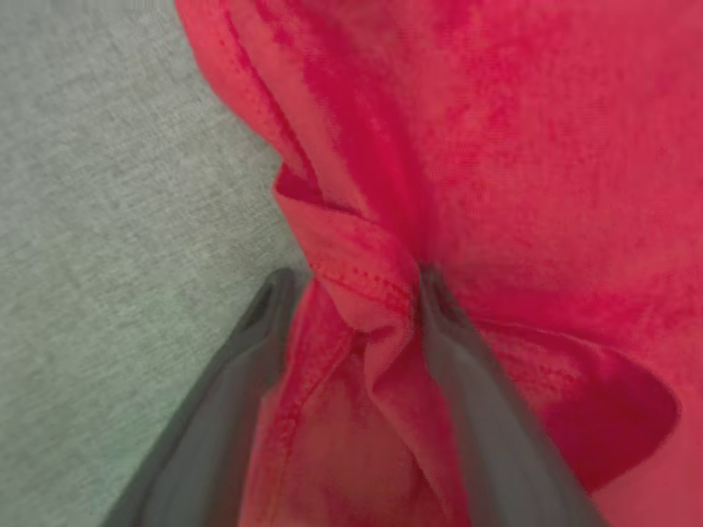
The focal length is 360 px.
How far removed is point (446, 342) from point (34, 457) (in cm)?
10.9

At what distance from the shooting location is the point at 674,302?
9.8cm

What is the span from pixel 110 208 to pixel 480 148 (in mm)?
98

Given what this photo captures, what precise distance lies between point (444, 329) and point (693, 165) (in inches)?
3.84

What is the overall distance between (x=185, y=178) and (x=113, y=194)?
18mm

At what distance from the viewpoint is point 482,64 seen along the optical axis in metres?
0.096

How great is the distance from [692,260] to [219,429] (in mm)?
134

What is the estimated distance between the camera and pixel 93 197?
0.091 meters

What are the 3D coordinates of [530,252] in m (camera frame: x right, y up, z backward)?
(0.050, 0.003, -0.098)

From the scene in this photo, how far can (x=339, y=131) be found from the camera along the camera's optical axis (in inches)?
3.46

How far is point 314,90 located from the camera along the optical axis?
0.284ft

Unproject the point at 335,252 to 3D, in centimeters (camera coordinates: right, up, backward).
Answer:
(-0.4, 0.3, -9.0)

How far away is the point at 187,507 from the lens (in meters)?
0.054

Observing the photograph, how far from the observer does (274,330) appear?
83 millimetres

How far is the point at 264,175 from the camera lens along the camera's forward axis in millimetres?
93

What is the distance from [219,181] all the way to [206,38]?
3.5cm

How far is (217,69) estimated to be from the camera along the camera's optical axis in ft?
0.287

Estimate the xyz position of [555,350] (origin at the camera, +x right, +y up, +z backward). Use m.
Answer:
(0.057, -0.025, -0.098)
